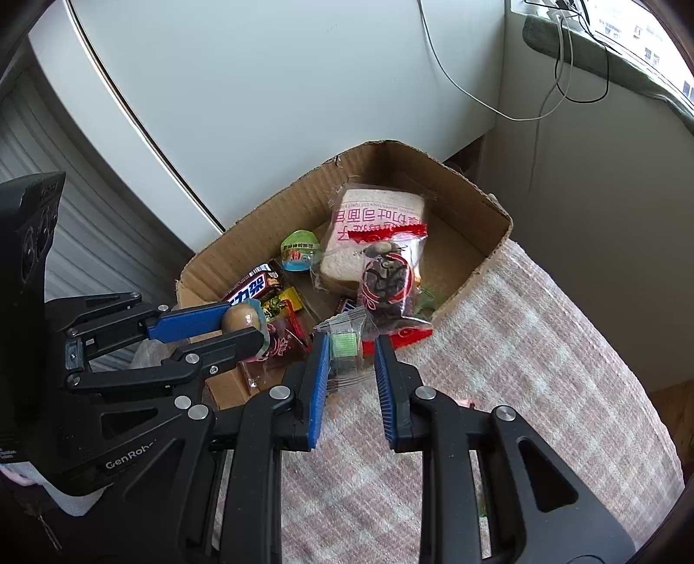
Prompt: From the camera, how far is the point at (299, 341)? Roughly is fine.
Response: 20 centimetres

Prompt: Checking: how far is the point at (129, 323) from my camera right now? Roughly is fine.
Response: 11 centimetres

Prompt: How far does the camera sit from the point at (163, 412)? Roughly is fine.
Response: 7 centimetres

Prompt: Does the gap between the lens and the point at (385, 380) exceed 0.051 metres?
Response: yes

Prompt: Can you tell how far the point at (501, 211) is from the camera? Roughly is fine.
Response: 18 centimetres

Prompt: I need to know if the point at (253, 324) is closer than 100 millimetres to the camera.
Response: no

